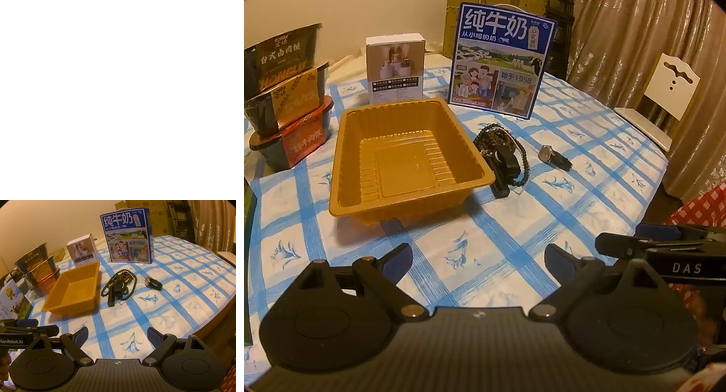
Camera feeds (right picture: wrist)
farther from camera (pixel <382, 200> vs the blue milk carton at <500, 57>) ... The blue milk carton at <500, 57>.
camera depth of the wristwatch at <555, 156> ... 428mm.
deeper of the small white box at <396, 68> and the empty golden plastic tray at <343, 169> ... The small white box.
pixel <605, 84> z-depth ... 1443mm.
pixel <308, 115> depth (from camera) ... 322mm.
far object pixel <363, 128> vs pixel <650, 120> ... Pixel <650, 120>.
pixel <335, 83> depth ... 617mm.
range the blue milk carton at <500, 57> to the small white box at <396, 68> ... 242mm.
